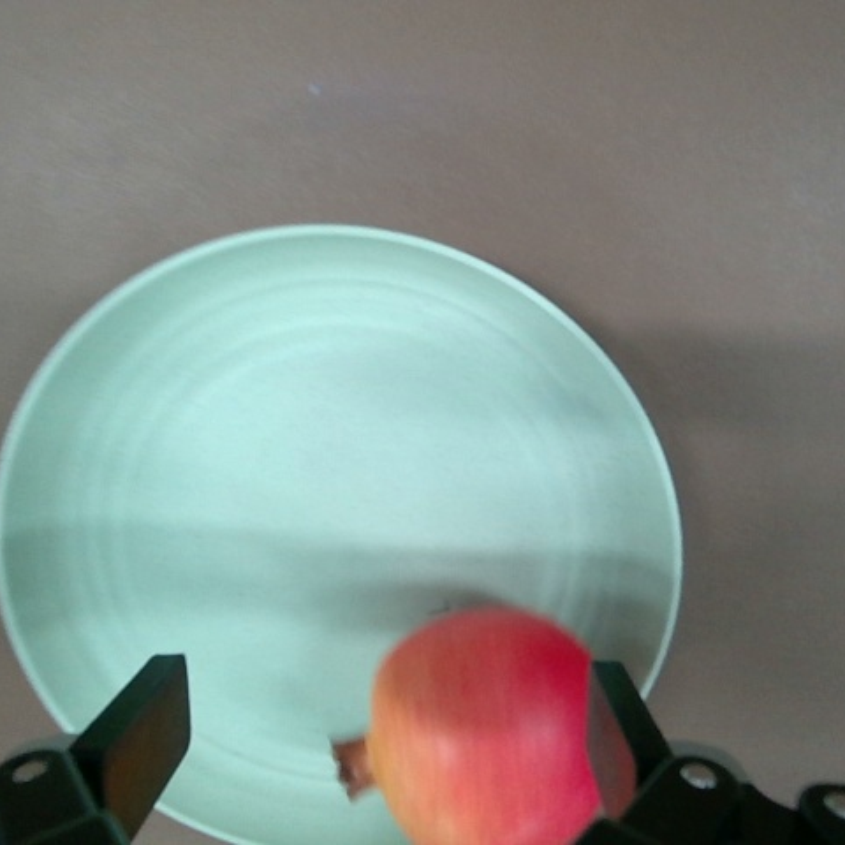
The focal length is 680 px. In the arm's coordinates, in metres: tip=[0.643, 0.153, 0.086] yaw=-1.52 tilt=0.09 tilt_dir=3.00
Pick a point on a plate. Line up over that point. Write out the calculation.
Plate: pixel (312, 440)
Going straight down, the gripper lands at: (410, 544)
Error right in the image ≈ -0.033 m
Error up in the image ≈ 0.039 m
Image right, in the arm's axes = (cos(yaw), sin(yaw)) = (cos(-1.52), sin(-1.52)) = (0.051, -0.999)
Image up, in the arm's axes = (-sin(yaw), cos(yaw)) = (0.999, 0.051)
Move = error right × image right + error up × image up = -0.033 × (0.051, -0.999) + 0.039 × (0.999, 0.051) = (0.037, 0.035) m
Target = tip + move = (0.643, 0.153) + (0.037, 0.035) = (0.680, 0.188) m
Length of the move = √(0.037² + 0.035²) = 0.051 m
Lined up to begin with (within 0.02 m)? 0.051 ≥ 0.02, so no
